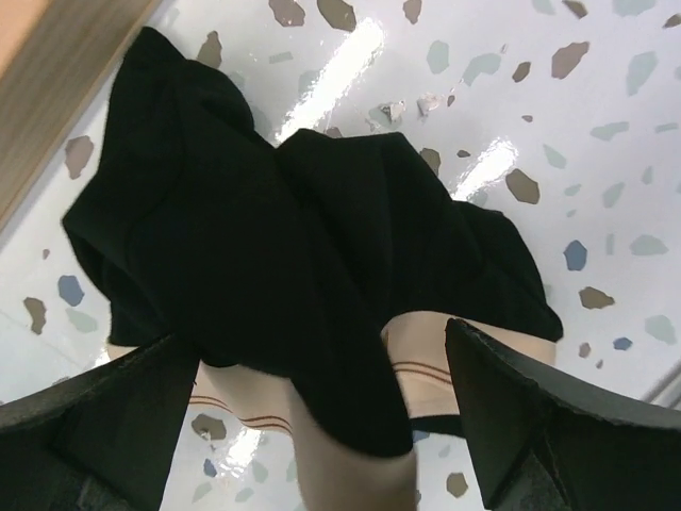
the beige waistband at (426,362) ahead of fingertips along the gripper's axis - 1.1 centimetres
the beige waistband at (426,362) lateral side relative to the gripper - right
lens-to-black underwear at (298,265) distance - 11.8 centimetres
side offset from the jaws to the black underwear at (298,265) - left 0.6 centimetres
